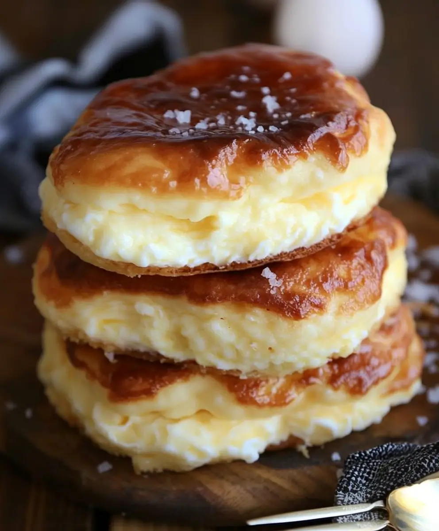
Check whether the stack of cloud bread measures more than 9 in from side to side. No
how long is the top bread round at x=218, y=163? 3.8 in
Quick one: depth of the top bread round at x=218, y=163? 10.8 in
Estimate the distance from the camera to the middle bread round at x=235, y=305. 11.3 in
